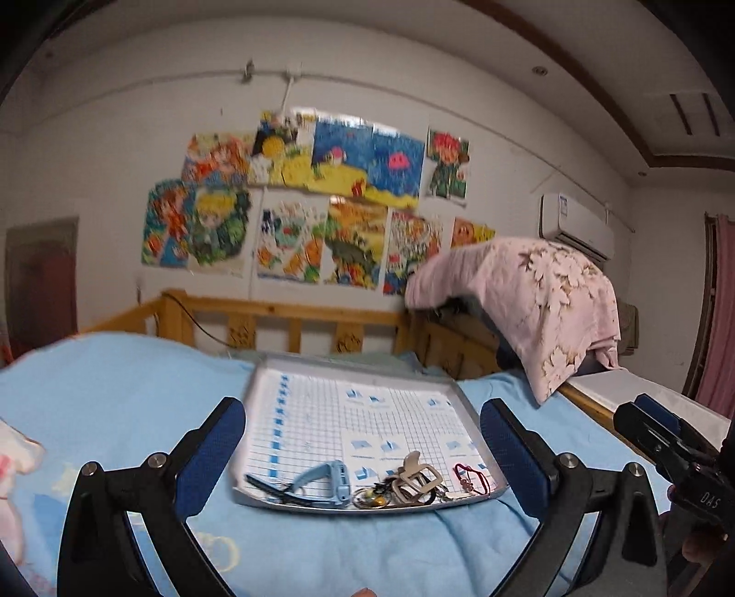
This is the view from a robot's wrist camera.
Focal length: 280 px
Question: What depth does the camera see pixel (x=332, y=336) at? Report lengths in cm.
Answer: Its depth is about 118.5 cm.

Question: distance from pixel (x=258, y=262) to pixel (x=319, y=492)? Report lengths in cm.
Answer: I'd say 98.6 cm.

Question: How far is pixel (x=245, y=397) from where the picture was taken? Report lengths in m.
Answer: Maybe 0.333 m.

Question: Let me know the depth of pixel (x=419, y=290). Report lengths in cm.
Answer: Around 107.3 cm.

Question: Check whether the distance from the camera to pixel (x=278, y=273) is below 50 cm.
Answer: no

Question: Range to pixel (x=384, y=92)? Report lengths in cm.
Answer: Somewhere near 99.5 cm.

